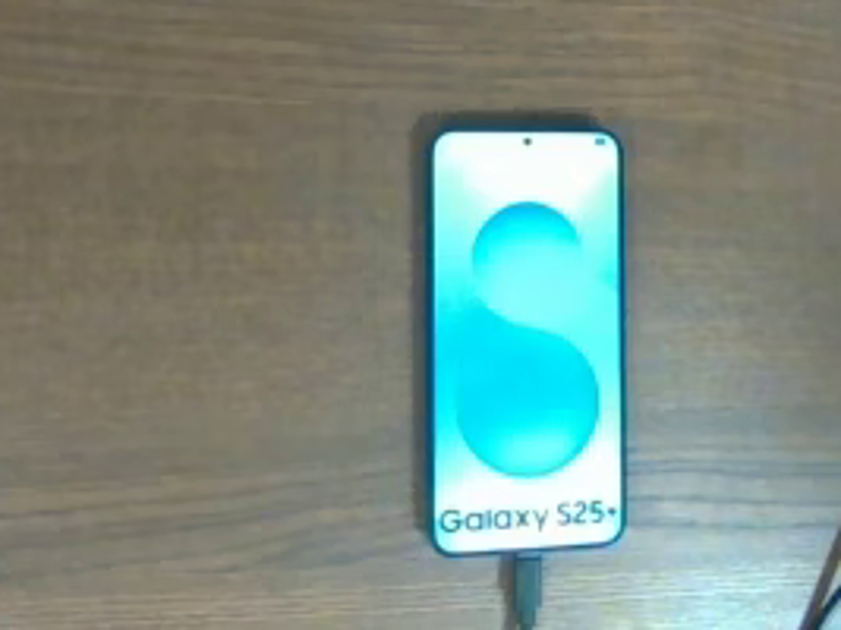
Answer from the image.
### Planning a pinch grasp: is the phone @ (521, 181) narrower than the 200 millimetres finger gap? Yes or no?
Yes.

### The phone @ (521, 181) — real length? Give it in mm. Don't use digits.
One hundred fifty-eight millimetres.

